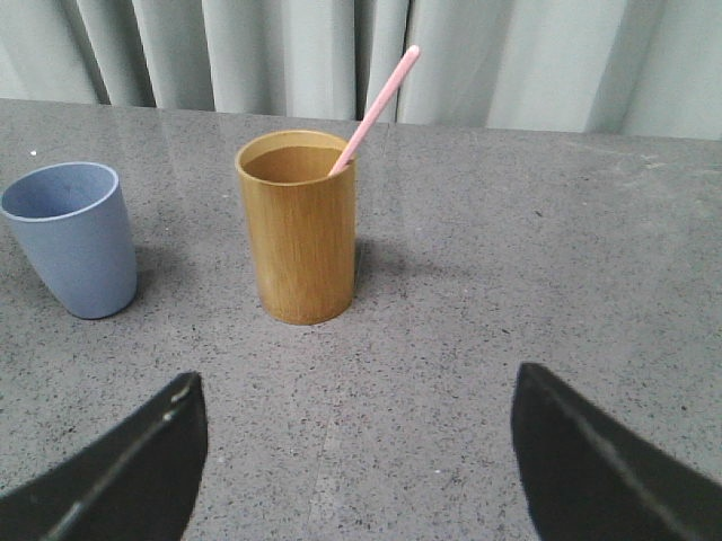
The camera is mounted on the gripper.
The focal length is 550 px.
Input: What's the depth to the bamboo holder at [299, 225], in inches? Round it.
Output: It's roughly 15 inches from the lens.
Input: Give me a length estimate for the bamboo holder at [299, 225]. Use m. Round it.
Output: Around 0.15 metres, longest side.
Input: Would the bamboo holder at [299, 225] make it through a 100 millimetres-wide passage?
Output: Yes
